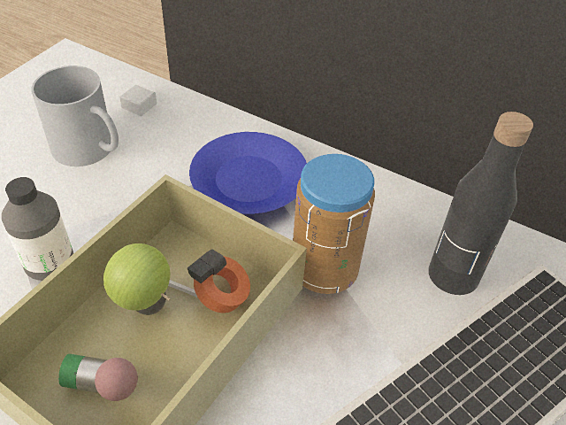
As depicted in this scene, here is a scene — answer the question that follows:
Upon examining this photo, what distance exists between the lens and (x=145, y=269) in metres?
0.589

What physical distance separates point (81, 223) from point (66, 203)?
4.5cm

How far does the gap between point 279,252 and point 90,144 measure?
0.326 meters

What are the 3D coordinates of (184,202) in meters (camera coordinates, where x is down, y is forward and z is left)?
(-0.012, 0.726, 0.119)

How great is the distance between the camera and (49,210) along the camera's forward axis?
0.652m

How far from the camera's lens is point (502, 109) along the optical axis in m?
1.018

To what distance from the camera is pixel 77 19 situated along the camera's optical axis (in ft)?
7.999

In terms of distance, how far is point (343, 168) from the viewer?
2.061 feet

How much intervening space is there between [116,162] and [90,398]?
1.173 feet

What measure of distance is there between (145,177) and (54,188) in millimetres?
123

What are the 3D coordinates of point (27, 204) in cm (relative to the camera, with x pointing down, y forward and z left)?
(-0.9, 63.3, 27.3)

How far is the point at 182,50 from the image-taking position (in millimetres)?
1329

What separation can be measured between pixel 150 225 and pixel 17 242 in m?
0.154

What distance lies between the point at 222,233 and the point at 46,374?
248 mm

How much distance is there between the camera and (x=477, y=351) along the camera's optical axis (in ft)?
2.116

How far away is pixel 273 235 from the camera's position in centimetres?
66.6

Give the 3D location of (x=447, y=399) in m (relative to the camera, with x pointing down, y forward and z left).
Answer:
(0.185, 0.607, -0.163)

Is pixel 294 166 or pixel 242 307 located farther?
pixel 294 166

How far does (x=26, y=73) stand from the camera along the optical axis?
984 mm
